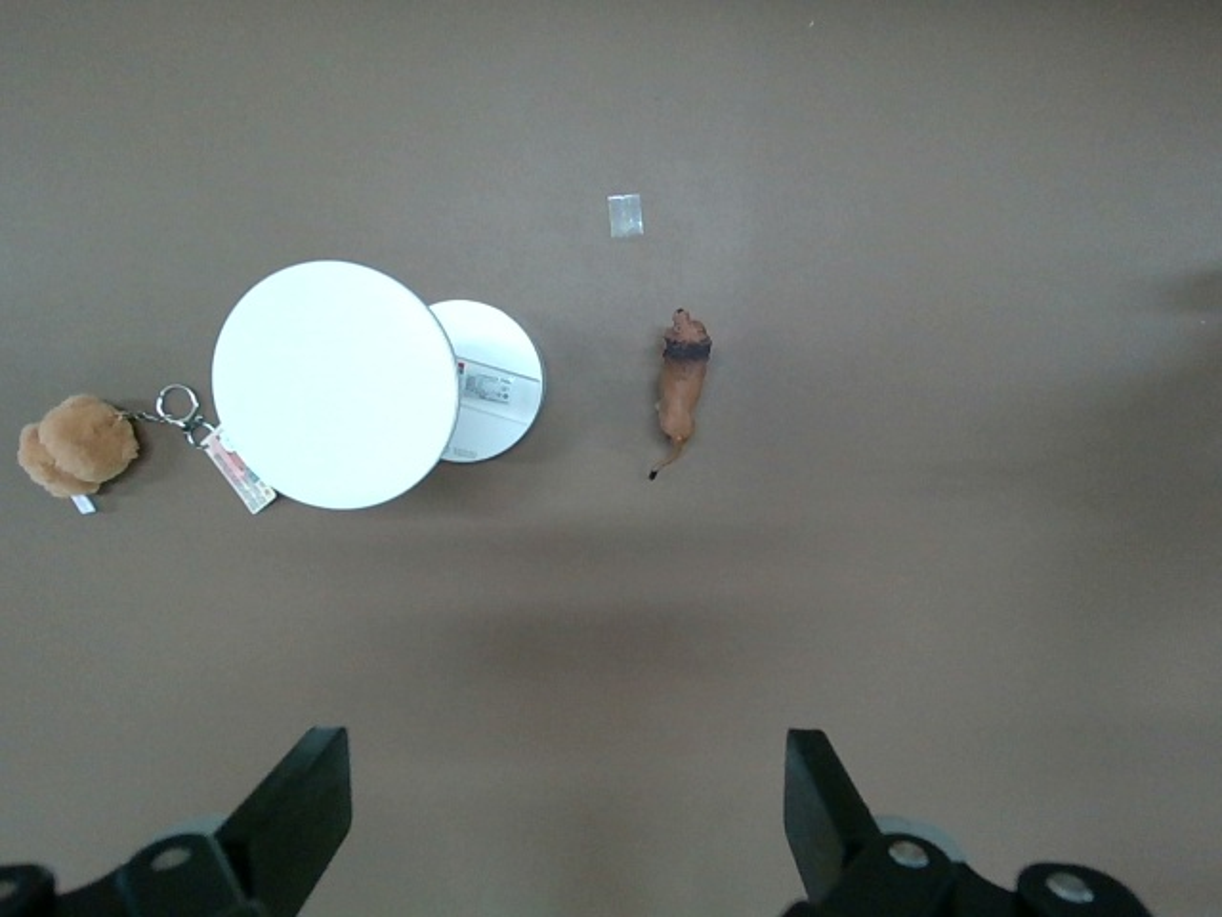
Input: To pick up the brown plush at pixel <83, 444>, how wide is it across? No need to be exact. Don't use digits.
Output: Seventy-six millimetres.
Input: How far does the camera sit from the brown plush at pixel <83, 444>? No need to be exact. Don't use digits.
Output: Five hundred thirty-two millimetres.
